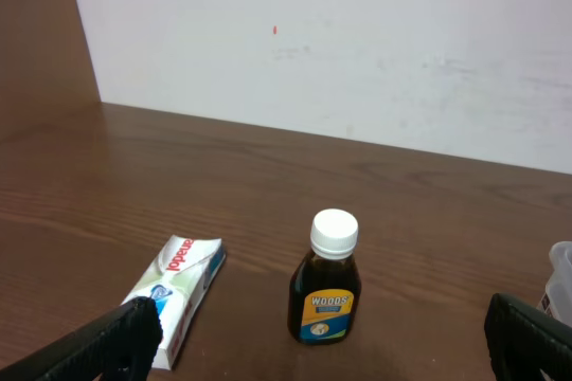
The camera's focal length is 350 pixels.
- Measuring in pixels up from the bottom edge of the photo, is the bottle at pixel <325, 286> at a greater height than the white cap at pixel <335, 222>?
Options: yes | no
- no
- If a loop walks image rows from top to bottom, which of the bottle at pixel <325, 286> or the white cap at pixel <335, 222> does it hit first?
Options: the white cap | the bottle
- the white cap
